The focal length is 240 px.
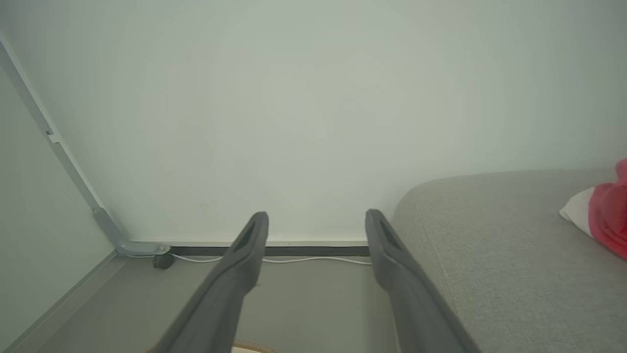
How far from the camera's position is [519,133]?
0.546 meters

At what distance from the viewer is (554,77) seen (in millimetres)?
473

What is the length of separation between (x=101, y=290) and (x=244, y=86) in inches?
34.36

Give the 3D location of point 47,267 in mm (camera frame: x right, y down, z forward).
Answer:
(-786, 213, 675)

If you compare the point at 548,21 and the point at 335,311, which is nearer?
the point at 548,21

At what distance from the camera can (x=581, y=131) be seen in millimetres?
519

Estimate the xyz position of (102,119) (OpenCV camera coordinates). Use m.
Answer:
(-0.608, -0.219, 0.678)

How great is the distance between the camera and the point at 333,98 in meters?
0.566

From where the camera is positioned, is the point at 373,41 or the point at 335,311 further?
the point at 335,311

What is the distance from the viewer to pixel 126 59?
0.580 meters

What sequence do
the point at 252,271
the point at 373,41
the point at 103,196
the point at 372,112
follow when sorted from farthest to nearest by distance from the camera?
the point at 103,196
the point at 372,112
the point at 373,41
the point at 252,271

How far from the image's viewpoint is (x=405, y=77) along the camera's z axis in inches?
20.54

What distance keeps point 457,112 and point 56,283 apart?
1.210 m

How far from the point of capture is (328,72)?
0.540 meters

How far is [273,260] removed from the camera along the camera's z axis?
0.850 metres

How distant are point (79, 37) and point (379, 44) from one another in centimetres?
72.4

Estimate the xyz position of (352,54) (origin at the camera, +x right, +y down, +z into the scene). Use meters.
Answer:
(0.085, -0.303, 0.514)

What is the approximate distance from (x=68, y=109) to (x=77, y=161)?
0.178m

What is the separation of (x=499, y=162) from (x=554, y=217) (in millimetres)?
350

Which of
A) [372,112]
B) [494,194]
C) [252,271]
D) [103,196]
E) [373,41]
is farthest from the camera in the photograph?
[103,196]

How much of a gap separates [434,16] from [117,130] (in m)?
0.856

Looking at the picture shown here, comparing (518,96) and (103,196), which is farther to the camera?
(103,196)

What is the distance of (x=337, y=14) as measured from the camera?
479 millimetres
